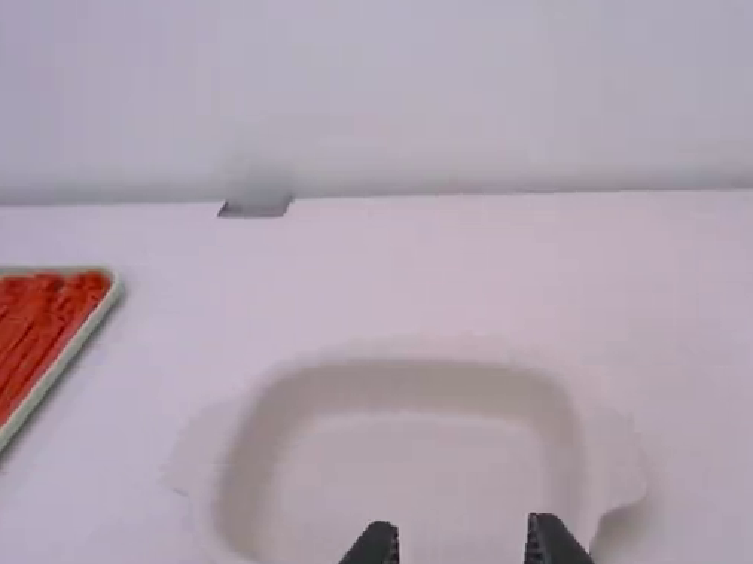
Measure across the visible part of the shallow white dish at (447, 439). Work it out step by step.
True span ~ 23.4 cm
Edges: (170, 469), (640, 469)
Span in the image = 640 - 170 = 470 px
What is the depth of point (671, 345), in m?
0.397
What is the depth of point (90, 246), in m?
0.523
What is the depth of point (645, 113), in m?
0.516
